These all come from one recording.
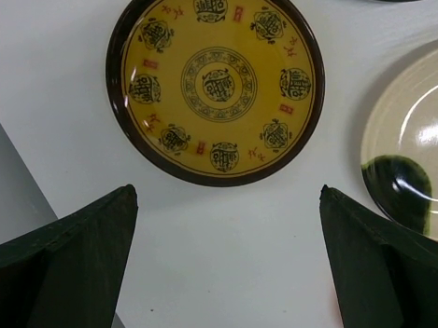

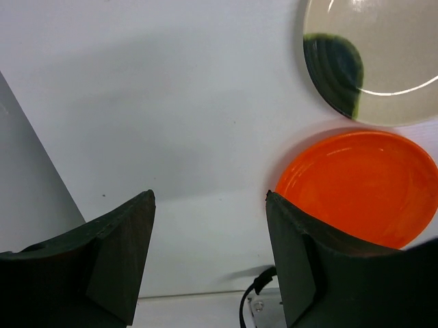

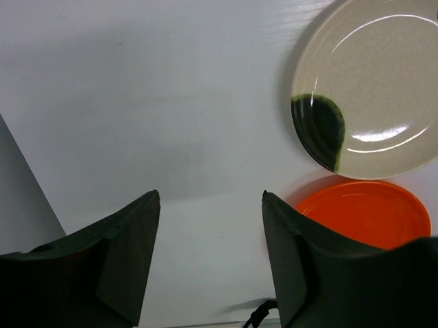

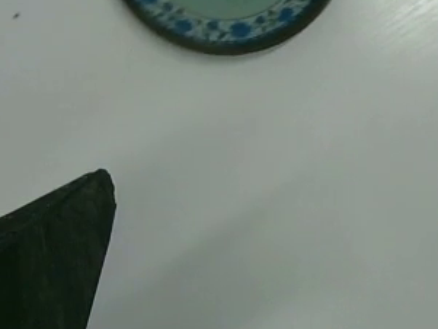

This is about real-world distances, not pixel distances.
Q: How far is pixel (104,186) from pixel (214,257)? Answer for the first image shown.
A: Around 0.115 metres.
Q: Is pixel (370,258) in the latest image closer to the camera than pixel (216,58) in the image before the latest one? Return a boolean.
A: False
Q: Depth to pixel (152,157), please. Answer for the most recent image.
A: Around 0.374 metres.
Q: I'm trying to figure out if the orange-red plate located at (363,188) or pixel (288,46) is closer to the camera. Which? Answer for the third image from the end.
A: Pixel (288,46).
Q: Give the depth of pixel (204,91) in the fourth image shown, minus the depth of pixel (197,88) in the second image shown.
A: 0.124 metres.
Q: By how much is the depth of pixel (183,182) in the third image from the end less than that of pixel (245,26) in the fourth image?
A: 0.060 metres.
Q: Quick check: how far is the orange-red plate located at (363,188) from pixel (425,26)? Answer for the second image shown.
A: Around 0.140 metres.
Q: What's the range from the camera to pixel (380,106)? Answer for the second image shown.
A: Around 0.219 metres.
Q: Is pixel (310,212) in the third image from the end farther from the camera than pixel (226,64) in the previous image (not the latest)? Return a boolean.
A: True
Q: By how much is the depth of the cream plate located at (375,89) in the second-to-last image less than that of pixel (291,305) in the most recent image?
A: 0.159 metres.
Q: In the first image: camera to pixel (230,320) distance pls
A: Around 0.363 metres.
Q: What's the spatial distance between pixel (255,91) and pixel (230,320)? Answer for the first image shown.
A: Around 0.231 metres.
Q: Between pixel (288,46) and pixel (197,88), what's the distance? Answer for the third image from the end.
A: Around 0.083 metres.
